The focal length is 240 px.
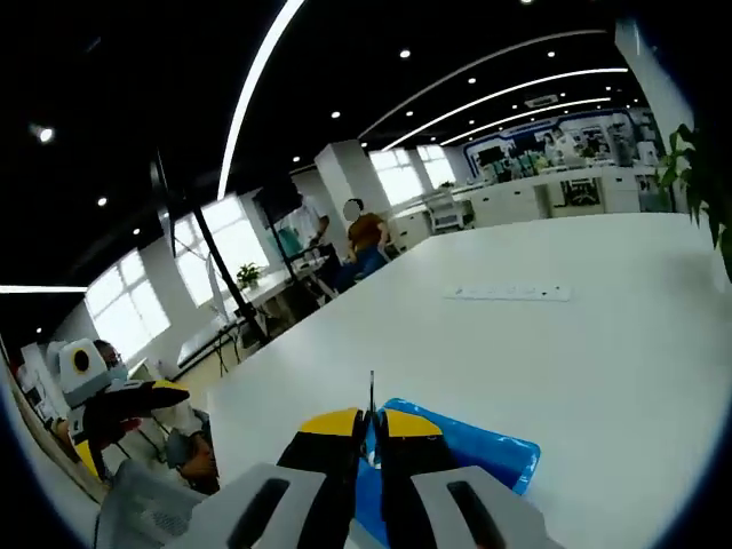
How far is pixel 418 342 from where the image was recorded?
0.420 meters

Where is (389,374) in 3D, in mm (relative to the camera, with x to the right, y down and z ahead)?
(32, 130, 368)

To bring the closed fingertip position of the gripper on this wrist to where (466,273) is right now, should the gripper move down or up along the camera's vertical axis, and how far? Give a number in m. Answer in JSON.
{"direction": "up", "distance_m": 0.111}

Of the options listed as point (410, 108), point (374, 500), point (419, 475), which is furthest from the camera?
point (410, 108)

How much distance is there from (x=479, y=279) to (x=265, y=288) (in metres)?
2.025

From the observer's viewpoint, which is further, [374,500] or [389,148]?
[389,148]

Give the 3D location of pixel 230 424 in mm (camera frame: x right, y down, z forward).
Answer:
(-280, 268, 378)

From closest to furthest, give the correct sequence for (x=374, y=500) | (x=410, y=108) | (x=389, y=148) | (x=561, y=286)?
(x=374, y=500) < (x=561, y=286) < (x=410, y=108) < (x=389, y=148)

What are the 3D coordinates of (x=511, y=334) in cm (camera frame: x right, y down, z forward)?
(21.9, 6.4, 32.1)

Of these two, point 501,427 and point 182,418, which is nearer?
point 501,427

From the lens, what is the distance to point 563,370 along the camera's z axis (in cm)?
21.4

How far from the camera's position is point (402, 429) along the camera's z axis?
0.083 meters

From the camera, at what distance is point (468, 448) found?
0.178m

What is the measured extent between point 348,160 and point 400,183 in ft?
5.847

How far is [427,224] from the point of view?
298.5 cm

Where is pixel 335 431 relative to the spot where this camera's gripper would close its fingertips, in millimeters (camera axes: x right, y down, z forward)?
(-16, -10, -47)

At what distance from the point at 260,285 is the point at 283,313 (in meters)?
0.458

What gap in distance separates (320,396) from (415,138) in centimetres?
616.9

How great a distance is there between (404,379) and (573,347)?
0.254 meters

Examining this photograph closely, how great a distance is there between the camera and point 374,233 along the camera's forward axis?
2.337 meters

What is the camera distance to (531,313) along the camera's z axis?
0.338 metres

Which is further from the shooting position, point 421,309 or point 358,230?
point 358,230

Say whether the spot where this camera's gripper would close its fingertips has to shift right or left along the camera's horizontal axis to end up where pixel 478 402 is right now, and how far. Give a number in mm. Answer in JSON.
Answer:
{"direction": "right", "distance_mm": 126}

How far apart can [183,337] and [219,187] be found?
103.99 inches

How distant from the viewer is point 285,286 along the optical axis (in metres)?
2.057

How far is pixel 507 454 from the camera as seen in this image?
14.2cm

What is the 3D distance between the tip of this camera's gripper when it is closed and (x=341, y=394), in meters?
0.268
